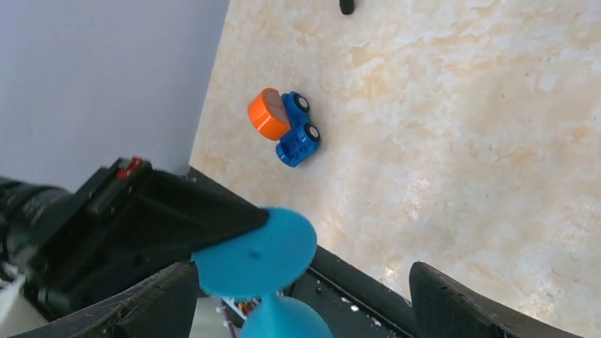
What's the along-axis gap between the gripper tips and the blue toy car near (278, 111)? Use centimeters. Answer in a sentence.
The approach depth from the fingertips to the blue toy car near (278, 111) is about 33.8 centimeters.
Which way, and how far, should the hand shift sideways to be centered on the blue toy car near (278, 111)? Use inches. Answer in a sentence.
Compared with the fingertips, the blue toy car near (278, 111) sits off to the side by 1.5 inches left.
